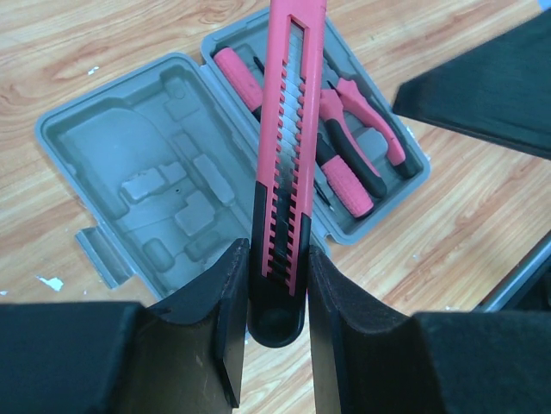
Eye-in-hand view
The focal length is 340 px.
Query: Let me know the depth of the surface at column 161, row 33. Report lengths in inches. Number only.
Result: 10.9
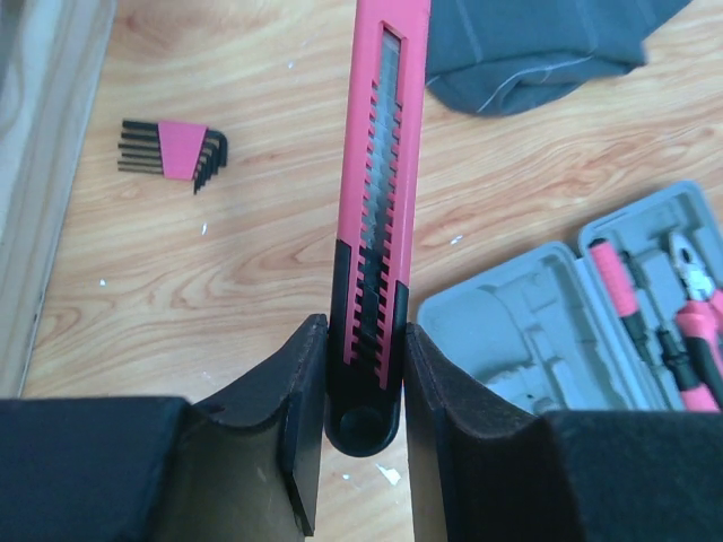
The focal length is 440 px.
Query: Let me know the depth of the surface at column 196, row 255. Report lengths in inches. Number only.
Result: 10.5
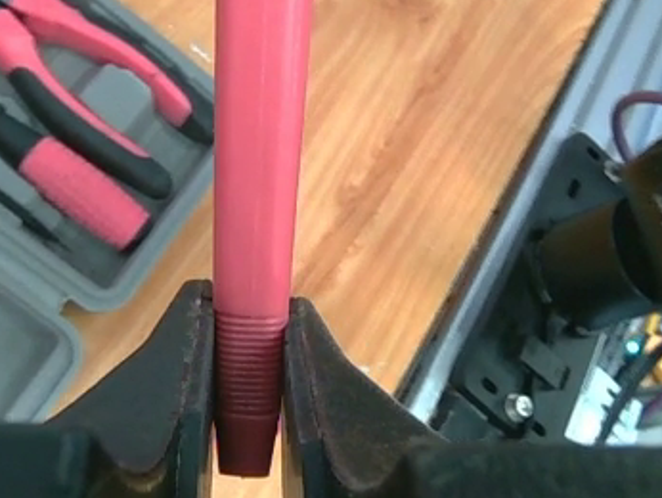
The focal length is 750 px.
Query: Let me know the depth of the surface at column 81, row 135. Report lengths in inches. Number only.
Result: 11.7
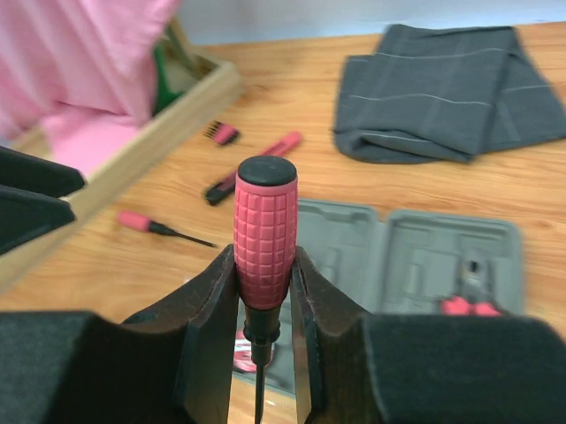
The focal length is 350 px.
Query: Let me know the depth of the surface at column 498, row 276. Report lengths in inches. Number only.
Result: 11.9
